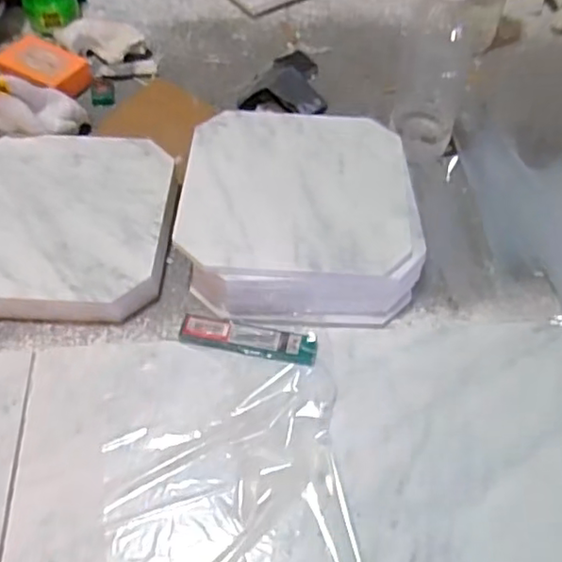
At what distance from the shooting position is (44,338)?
0.542 metres

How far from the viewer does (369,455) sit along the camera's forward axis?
47.7 cm

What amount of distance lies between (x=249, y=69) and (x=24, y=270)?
1.286 feet

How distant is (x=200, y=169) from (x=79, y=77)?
26.8 centimetres

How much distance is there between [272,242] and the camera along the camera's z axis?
1.720 feet

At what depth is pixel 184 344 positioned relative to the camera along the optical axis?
52.8 cm

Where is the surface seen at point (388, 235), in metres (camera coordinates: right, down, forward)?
(0.090, -0.038, 0.527)

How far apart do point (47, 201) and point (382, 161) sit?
1.028ft

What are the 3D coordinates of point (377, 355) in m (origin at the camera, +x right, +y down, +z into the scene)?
(0.082, 0.063, 0.531)

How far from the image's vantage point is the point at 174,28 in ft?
2.742

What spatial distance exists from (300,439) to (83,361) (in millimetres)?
192

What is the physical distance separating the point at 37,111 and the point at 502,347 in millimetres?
501

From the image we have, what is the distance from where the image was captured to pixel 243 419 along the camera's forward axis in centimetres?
48.8

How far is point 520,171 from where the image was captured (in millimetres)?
678

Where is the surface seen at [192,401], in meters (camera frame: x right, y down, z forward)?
(-0.069, 0.095, 0.497)

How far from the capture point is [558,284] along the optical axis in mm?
582

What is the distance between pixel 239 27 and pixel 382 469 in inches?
24.35

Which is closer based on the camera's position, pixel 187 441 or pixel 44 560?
pixel 44 560

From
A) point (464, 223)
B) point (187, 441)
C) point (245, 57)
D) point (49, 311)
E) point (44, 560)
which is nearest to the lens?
point (44, 560)

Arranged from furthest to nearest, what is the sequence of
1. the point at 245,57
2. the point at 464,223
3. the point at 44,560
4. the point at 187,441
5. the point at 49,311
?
the point at 245,57 > the point at 464,223 > the point at 49,311 > the point at 187,441 > the point at 44,560

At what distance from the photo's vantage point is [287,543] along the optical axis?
43.8cm

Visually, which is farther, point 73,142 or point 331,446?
point 73,142

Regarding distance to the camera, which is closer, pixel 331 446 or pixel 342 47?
pixel 331 446
